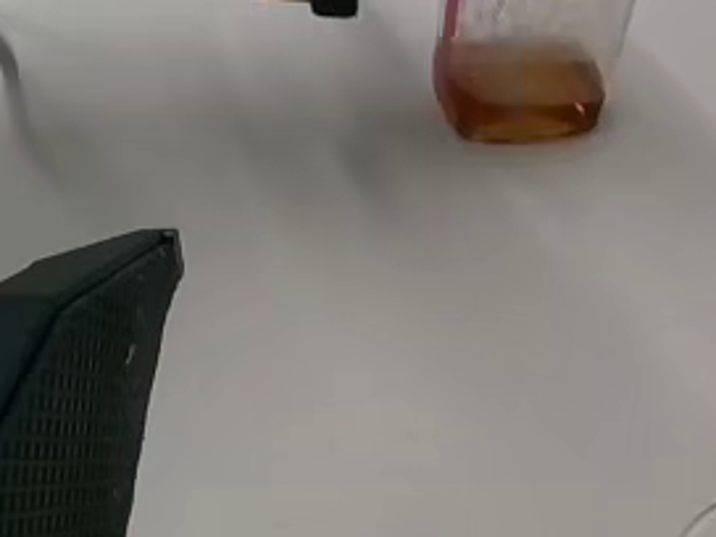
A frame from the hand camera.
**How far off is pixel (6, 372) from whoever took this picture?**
Roughly 0.072 m

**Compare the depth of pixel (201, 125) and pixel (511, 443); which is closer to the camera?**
Pixel (511, 443)

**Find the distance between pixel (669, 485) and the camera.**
Roughly 0.264 m

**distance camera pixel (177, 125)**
Roughly 0.349 m

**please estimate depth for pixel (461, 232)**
Roughly 0.321 m

